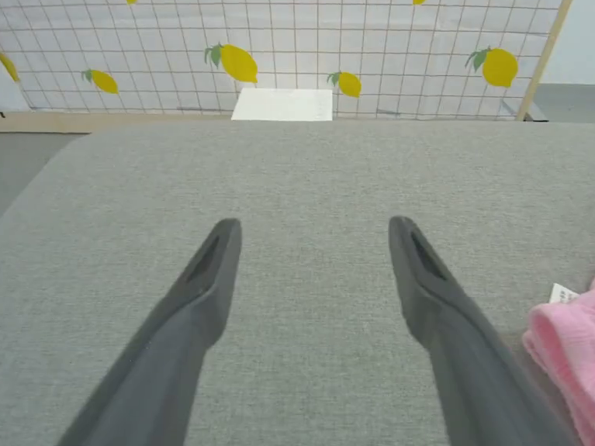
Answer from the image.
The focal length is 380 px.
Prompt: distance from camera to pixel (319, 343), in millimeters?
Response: 228 mm.

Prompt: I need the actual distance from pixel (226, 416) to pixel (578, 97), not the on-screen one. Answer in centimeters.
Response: 128.4 cm.

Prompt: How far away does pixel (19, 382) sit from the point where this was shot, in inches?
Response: 8.9 in.

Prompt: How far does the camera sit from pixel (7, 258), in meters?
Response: 0.298 m.

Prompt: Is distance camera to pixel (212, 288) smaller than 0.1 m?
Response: Yes.

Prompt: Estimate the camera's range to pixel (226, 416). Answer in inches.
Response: 8.1 in.

